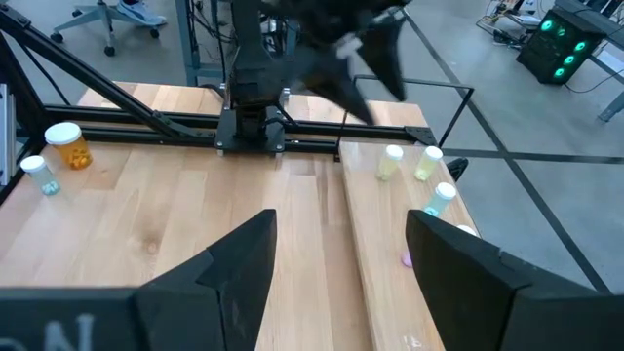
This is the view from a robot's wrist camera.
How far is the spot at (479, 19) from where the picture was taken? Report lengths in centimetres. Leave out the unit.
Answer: 375.8
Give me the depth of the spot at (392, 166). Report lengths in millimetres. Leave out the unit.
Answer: 507
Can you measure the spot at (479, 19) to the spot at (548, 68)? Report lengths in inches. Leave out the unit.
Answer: 51.7
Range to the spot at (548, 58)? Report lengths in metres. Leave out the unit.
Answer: 2.802
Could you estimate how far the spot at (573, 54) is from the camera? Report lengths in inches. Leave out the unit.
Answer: 104.6
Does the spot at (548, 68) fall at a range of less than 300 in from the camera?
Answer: Yes.
